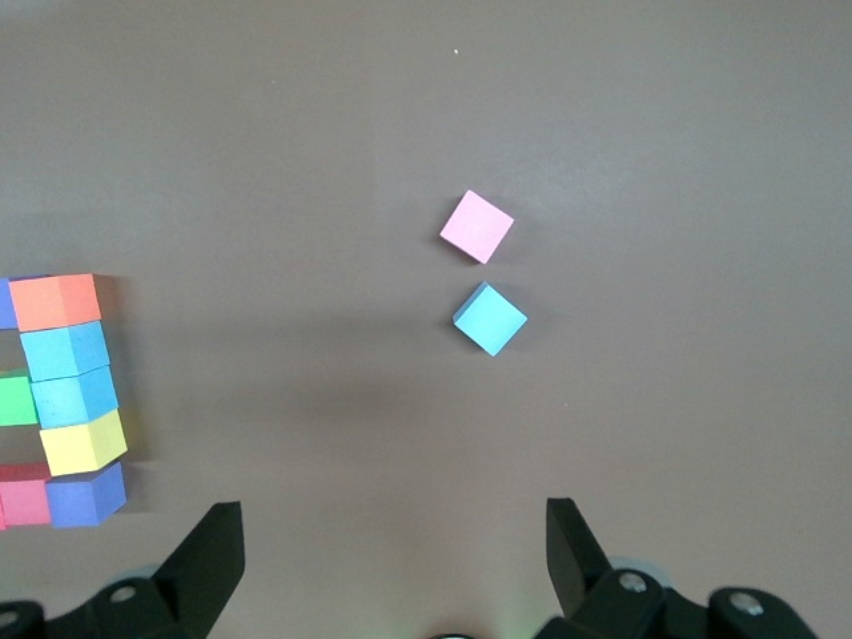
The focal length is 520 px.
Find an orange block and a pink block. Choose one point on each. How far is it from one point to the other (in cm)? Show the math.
Orange block: pixel (63, 300), depth ≈ 60.0 cm
Pink block: pixel (477, 225), depth ≈ 57.7 cm
Gap across the image ≈ 49.1 cm
Depth gap = 60.0 − 57.7 = 2.3 cm
Total distance = √(gap across the image² + depth gap²) = √(49.1² + 2.3²) = 49.2 cm
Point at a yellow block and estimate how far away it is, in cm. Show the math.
Location: (87, 446)
Opposite edges: (79, 425), (91, 470)
Apparent size = √((91 − 79)² + (470 − 425)²) = 47 px
Real size ≈ 5.8 cm
Distance = focal length × real size ÷ apparent size = 520 × 5.8 ÷ 47 = 64.2 cm
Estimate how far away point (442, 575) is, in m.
0.706
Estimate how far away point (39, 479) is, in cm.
64.1
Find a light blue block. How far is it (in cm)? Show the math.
Location: (69, 352)
Opposite edges: (61, 328), (69, 376)
Apparent size = √((69 − 61)² + (376 − 328)²) = 49 px
Real size ≈ 5.9 cm
Distance = focal length × real size ÷ apparent size = 520 × 5.9 ÷ 49 = 62.6 cm
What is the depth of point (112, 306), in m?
0.662
